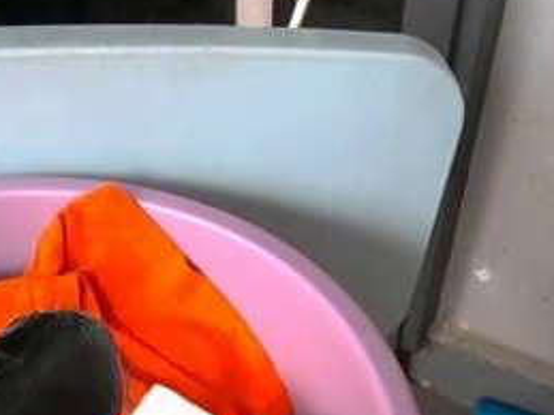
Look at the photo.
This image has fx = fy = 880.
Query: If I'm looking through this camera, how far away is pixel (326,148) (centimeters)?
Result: Estimated at 43.8 centimeters.
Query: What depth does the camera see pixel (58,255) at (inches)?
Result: Roughly 15.9 inches from the viewpoint.
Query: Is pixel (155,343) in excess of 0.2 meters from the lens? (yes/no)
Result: yes
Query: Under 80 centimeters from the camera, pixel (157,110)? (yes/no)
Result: yes
